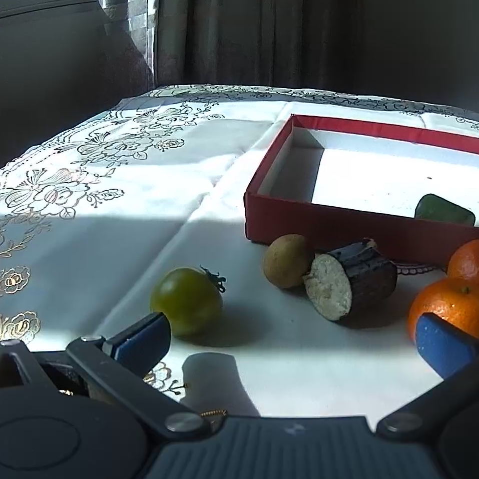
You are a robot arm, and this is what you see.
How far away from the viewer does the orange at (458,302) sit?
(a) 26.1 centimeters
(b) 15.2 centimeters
b
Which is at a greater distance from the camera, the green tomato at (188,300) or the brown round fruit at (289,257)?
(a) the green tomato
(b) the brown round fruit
b
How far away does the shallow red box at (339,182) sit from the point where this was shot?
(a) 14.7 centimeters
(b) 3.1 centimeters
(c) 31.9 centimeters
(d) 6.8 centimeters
c
